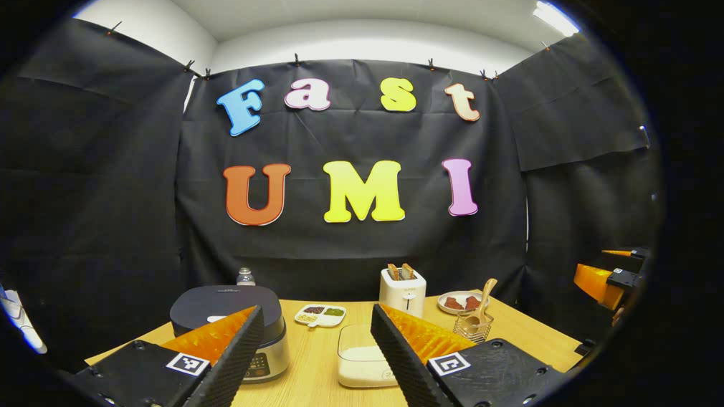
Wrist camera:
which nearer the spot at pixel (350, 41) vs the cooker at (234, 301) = cooker at (234, 301)
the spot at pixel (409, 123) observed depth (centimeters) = 104.6
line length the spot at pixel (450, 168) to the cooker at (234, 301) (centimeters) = 102.8
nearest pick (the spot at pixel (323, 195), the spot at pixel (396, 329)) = spot at pixel (396, 329)
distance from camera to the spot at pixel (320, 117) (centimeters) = 100.4
